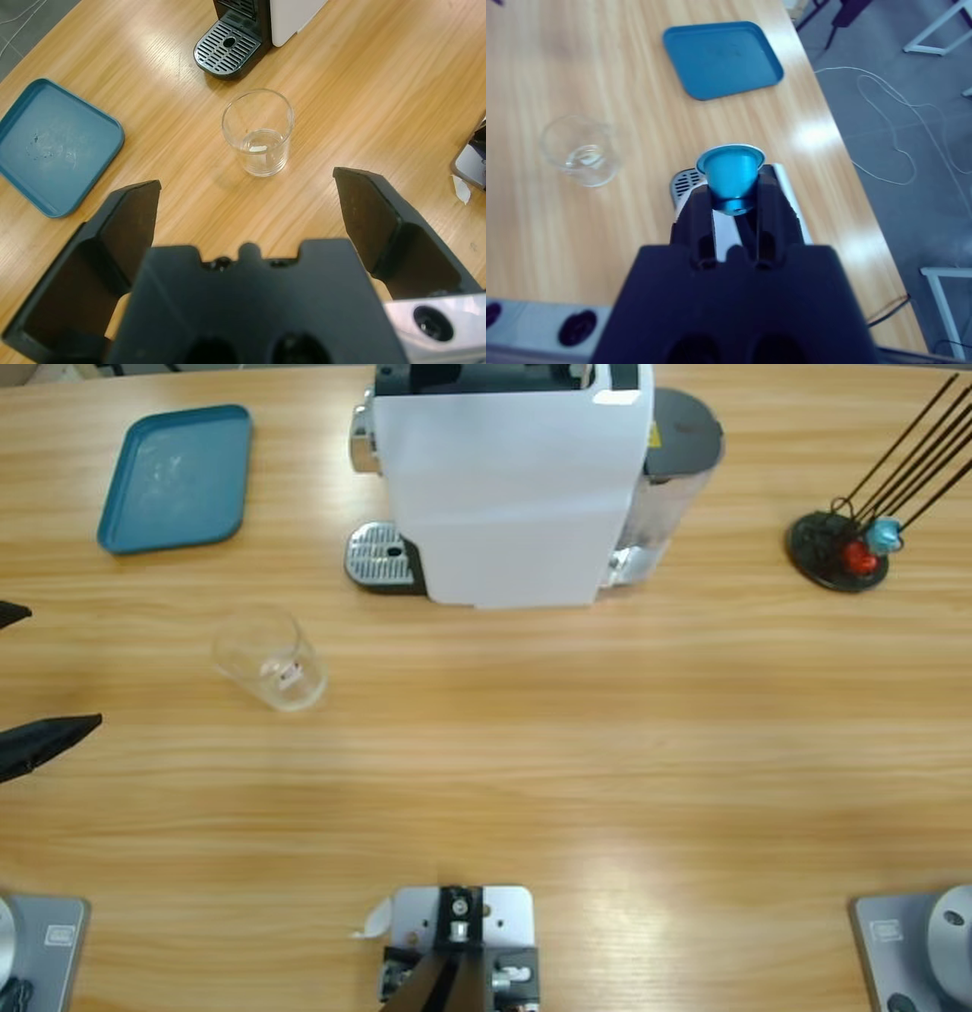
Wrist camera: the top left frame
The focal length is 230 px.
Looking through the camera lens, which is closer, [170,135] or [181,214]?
[181,214]

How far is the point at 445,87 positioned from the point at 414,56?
61mm

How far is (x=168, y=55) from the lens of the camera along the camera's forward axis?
1.198ft

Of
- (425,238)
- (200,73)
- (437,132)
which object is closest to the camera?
(425,238)

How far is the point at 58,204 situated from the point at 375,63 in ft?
1.623

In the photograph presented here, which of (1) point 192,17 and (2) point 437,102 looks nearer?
(2) point 437,102

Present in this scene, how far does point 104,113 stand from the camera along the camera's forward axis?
0.344 m

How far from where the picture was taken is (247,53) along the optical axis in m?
0.311

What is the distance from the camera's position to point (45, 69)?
15.81 inches

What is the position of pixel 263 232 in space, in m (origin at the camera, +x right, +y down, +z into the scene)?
(0.020, 0.044, 0.279)

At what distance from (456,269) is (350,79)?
0.318 meters

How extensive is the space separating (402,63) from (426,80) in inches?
1.51

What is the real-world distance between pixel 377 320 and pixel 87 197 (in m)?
0.385

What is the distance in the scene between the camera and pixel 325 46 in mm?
326

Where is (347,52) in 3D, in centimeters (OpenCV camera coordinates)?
(14.2, -20.4, 31.8)

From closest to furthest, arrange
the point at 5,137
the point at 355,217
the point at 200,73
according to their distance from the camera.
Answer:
the point at 355,217, the point at 200,73, the point at 5,137

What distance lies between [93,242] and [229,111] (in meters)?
0.195

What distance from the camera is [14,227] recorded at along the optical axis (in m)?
0.335

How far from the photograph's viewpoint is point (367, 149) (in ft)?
0.931

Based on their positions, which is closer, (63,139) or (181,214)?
(181,214)

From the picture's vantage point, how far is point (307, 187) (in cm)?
28.4

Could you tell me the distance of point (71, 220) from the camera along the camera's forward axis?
322 millimetres

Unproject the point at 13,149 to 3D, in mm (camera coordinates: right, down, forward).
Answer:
(-393, -79, 366)
